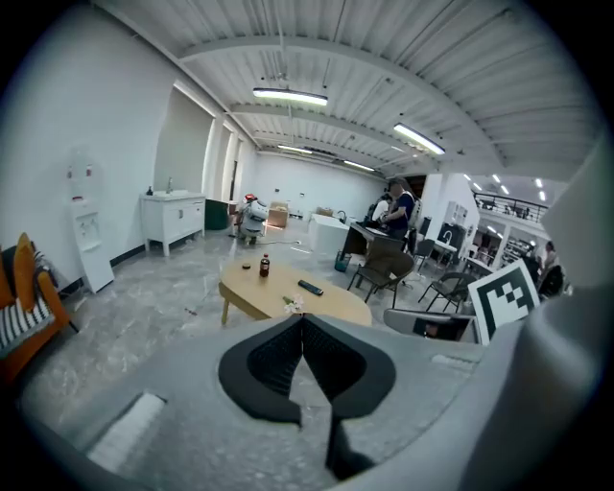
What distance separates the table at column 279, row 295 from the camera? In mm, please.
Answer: The distance from the camera to the table at column 279, row 295 is 807 mm.
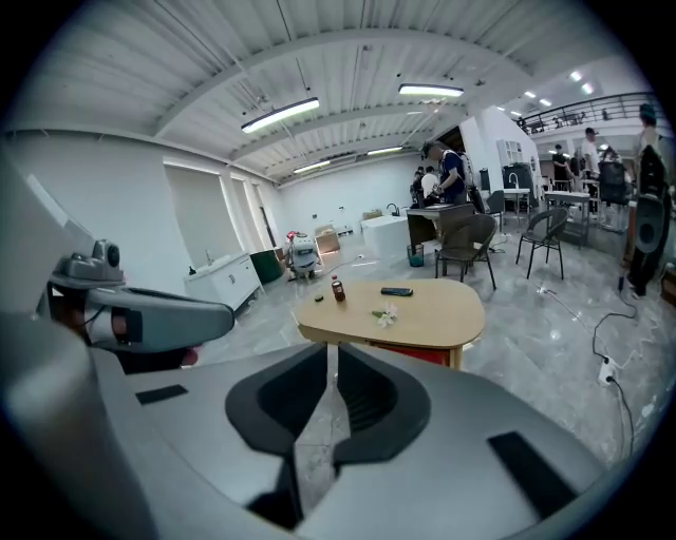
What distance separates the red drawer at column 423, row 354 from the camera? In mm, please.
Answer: The distance from the camera to the red drawer at column 423, row 354 is 526 mm.
